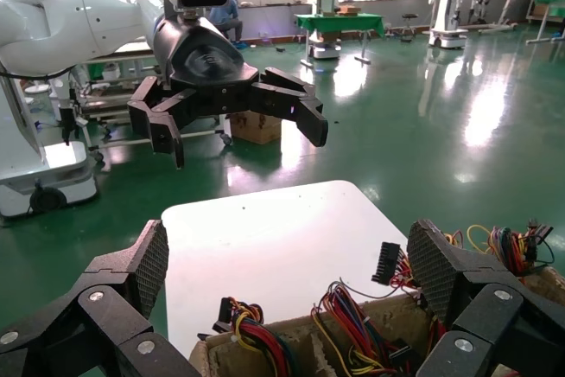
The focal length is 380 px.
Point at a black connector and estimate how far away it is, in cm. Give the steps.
Location: (389, 249)
Edge pixels: (381, 283), (393, 243)
Size in pixels = √((393 − 381)² + (283 − 243)²) = 42 px
Actual size ≈ 4.7 cm
Depth = focal length × actual size ÷ size in pixels = 380 × 4.7 ÷ 42 = 42.5 cm
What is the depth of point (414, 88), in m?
3.997
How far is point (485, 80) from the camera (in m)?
4.110
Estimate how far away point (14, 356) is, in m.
0.080
